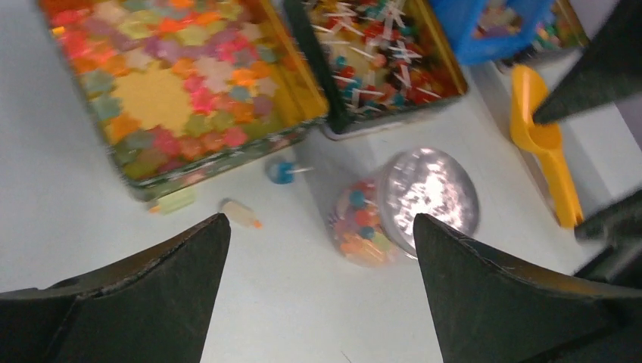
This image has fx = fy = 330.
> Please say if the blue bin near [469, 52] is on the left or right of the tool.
right
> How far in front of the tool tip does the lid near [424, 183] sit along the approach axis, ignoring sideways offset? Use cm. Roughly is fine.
~7 cm
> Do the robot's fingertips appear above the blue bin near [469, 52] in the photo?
no
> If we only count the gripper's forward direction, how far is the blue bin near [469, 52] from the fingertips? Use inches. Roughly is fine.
~11 in
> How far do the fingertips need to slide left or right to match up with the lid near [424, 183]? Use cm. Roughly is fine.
right 8 cm
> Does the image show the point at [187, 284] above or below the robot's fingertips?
below
